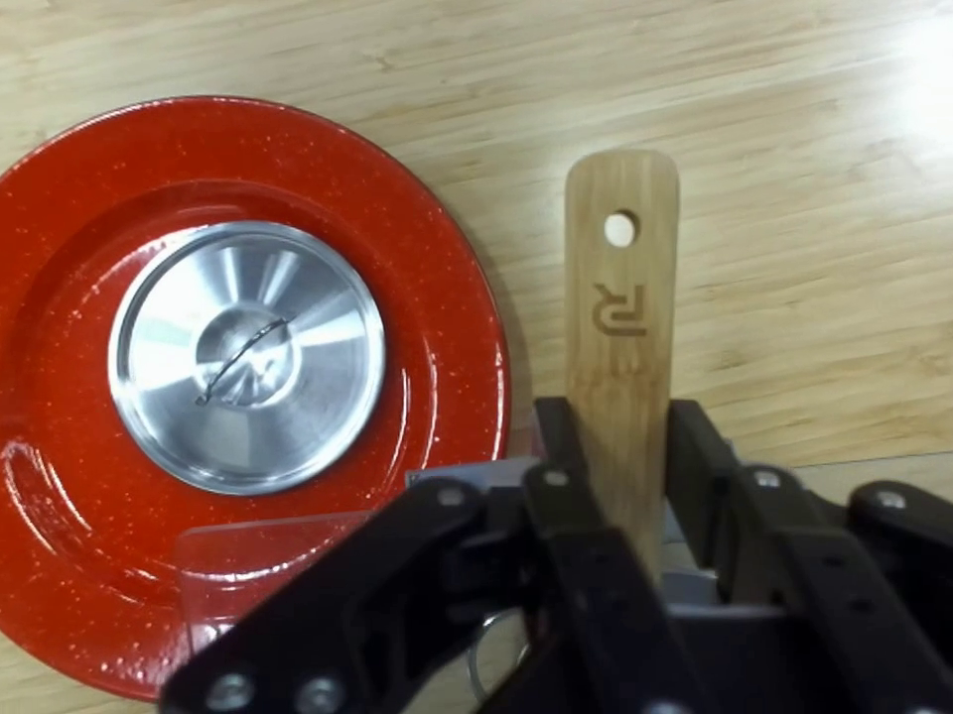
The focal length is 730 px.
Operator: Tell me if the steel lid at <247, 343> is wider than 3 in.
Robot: Yes
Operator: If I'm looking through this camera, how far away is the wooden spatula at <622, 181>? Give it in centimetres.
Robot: 15.4 cm
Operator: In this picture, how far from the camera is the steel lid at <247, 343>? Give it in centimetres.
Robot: 31.6 cm
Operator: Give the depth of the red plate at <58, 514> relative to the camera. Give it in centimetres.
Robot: 31.8 cm
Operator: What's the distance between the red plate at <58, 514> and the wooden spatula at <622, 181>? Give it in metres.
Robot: 0.291 m
